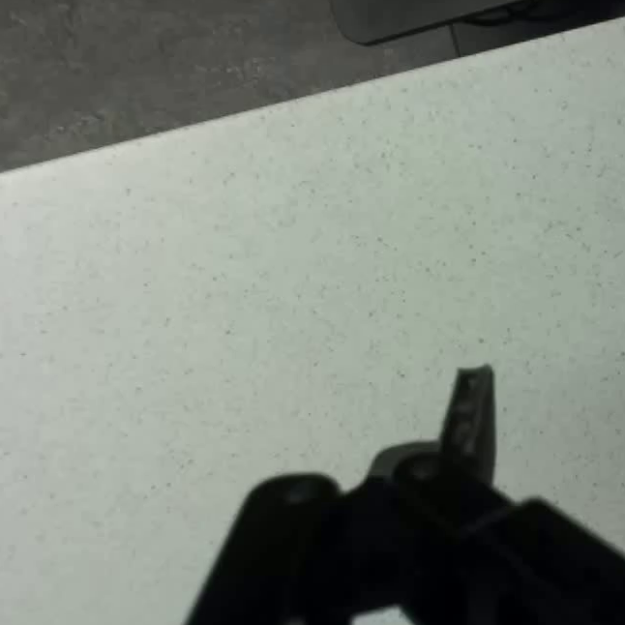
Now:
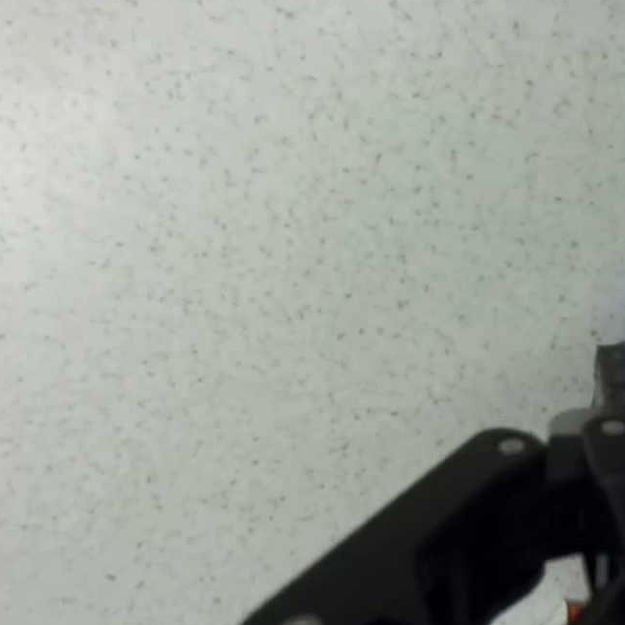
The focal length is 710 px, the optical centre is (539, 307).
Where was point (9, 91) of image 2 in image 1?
[259, 368]
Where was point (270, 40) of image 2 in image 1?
[391, 382]
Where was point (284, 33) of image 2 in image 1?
[399, 381]
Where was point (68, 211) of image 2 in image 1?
[268, 426]
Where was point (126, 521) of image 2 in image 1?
hidden
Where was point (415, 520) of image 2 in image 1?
on the gripper
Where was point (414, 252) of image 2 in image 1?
hidden
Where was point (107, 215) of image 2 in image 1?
[287, 433]
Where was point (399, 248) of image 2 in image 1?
hidden
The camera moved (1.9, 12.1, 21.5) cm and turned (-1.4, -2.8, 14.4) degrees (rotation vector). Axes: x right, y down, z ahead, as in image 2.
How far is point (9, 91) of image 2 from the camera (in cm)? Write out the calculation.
Match in image 1: (259, 368)
Lens distortion: small
With the camera's turn undone = (259, 368) rotated by (1.4, 2.8, -14.4) degrees = (320, 412)
Shift in y = 412 - 91 = 321 px
Pixels from centre = 412 - 307 = 105 px
Depth = (focal length * move down - pixels from centre * move ahead) / shift = (710 * 12.1 - 105 * 21.5) / 321 = (8591 - 2257.5) / 321 = 6333.5 / 321 = 19.7 cm
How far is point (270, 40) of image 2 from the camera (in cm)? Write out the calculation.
Match in image 1: (391, 382)
Lens distortion: small
With the camera's turn undone = (391, 382) rotated by (1.4, 2.8, -14.4) degrees = (448, 394)
Shift in y = 394 - 40 = 354 px
Pixels from centre = 394 - 307 = 87 px
Depth = (focal length * move down - pixels from centre * move ahead) / shift = (710 * 12.1 - 87 * 21.5) / 354 = (8591 - 1870.5) / 354 = 6720.5 / 354 = 19.0 cm
